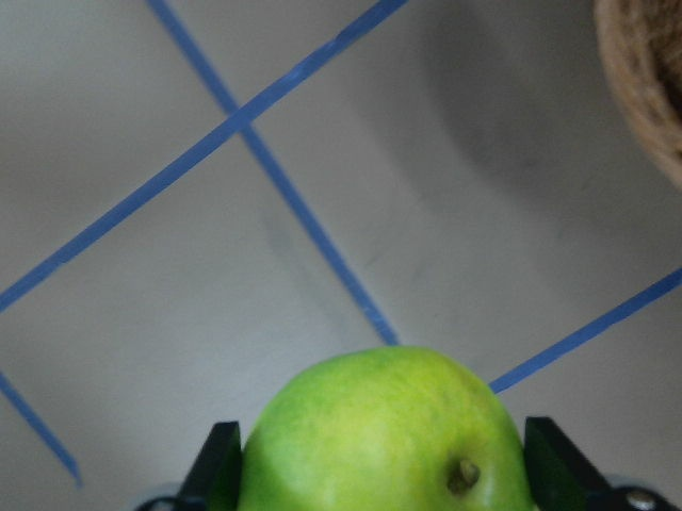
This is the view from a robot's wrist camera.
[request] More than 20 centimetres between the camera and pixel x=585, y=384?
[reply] yes
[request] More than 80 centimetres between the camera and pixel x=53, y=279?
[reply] no
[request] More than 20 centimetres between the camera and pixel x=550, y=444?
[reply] no
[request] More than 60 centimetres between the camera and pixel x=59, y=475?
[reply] no
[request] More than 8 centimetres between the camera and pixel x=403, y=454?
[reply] yes
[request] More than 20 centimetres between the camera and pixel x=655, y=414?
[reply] yes
